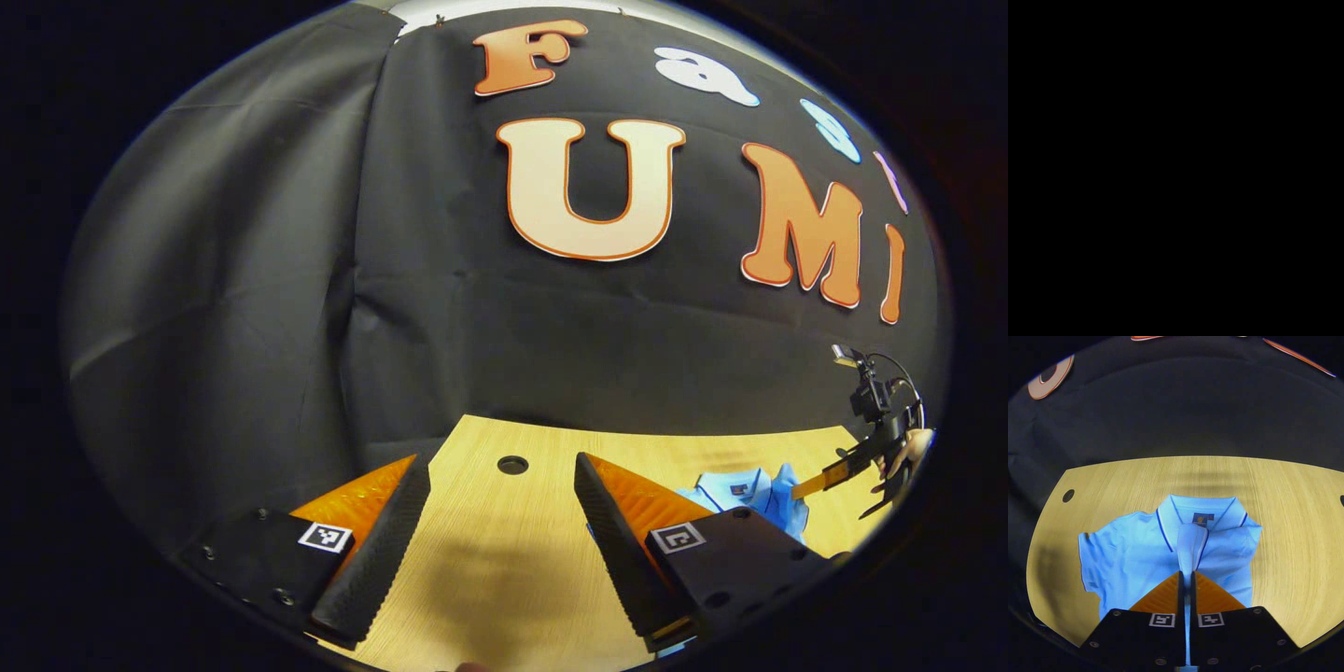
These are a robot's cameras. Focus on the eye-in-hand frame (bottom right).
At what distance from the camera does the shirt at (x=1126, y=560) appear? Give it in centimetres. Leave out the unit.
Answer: 24.7
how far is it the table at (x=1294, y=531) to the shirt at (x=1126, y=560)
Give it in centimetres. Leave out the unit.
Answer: 33.1
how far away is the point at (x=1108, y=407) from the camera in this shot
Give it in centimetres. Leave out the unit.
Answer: 23.3
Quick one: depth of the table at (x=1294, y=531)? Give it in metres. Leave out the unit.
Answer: 0.223
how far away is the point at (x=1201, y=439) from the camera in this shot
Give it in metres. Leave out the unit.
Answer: 0.319
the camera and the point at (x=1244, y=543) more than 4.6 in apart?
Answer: Yes
